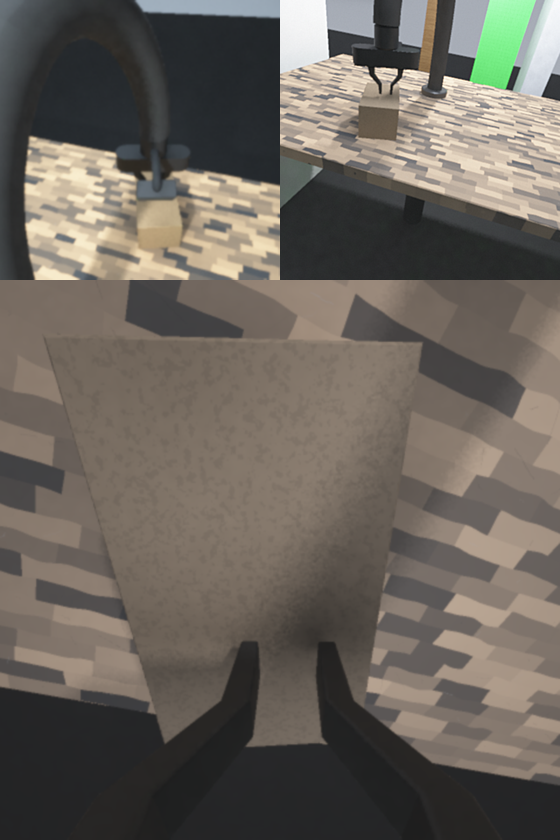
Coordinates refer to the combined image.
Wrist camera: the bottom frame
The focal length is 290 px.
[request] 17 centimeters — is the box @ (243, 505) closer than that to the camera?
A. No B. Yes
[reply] B
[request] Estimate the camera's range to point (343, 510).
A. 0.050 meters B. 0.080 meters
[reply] B
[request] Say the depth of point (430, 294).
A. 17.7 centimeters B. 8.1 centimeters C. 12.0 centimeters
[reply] C
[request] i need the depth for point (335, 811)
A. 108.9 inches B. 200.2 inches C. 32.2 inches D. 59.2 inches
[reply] D
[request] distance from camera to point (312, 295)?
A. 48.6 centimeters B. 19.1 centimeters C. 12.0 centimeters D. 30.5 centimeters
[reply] C
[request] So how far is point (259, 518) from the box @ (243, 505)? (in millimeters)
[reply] 6 millimeters
